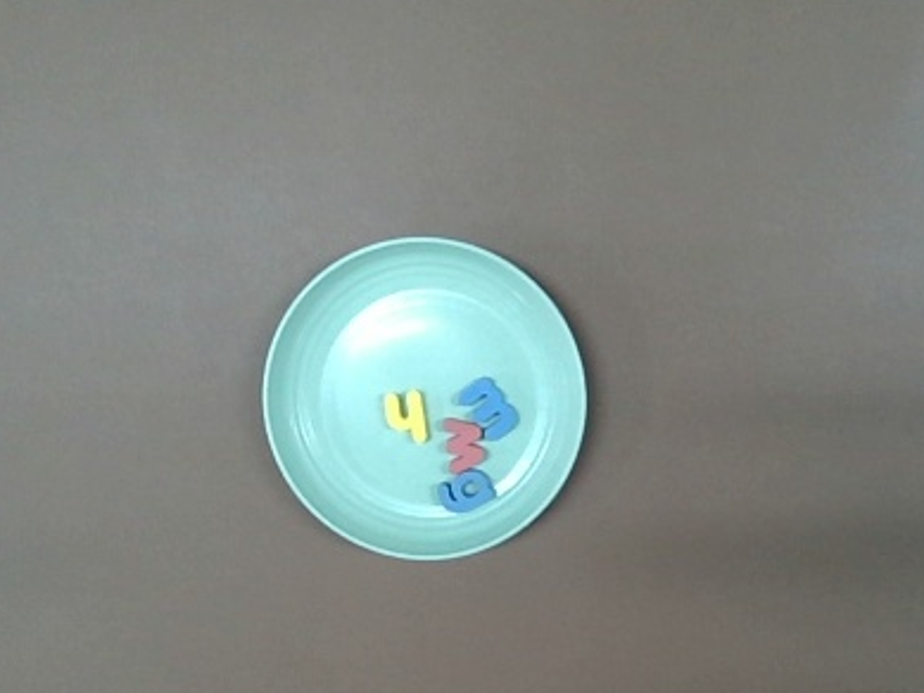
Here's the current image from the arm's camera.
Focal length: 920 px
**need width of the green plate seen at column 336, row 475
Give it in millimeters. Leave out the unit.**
200

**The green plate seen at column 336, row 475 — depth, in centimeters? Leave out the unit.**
59.2

